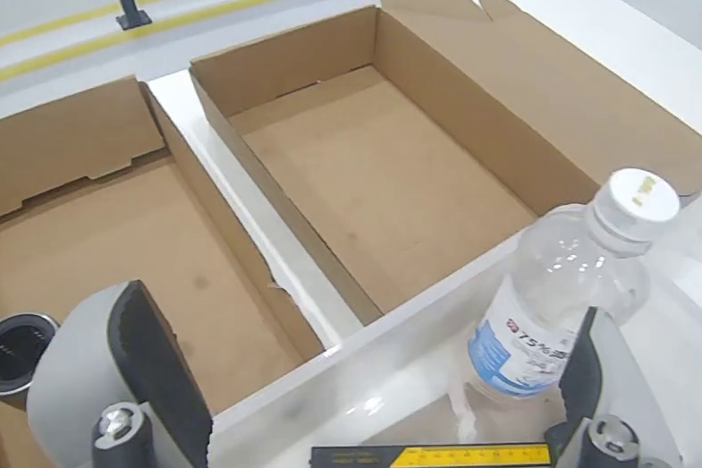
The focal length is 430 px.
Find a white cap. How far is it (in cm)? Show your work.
Location: (634, 201)
Opposite edges: (609, 232), (660, 177)
Span in the image = √((660 − 609)² + (232 − 177)²) = 75 px
Physical span ≈ 3.0 cm
Depth = focal length × physical span ÷ span in the image = 430 × 3.0 ÷ 75 = 17.2 cm
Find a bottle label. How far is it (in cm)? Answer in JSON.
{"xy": [515, 356], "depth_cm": 24.4}
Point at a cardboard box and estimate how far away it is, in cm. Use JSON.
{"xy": [408, 132], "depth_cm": 44.6}
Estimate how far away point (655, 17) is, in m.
2.208
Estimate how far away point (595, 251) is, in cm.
18.9
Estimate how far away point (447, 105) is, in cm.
43.3
